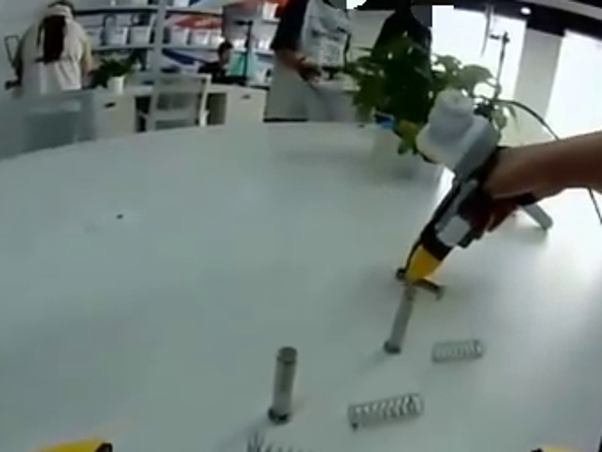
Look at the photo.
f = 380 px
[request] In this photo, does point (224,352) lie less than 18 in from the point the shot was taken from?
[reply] yes
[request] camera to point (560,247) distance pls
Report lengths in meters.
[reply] 0.584 m
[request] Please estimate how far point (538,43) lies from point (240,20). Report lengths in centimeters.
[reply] 377.7 cm
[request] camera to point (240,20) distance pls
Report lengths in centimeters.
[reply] 339.0 cm
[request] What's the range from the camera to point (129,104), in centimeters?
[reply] 233.7 cm
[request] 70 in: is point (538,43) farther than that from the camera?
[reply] yes
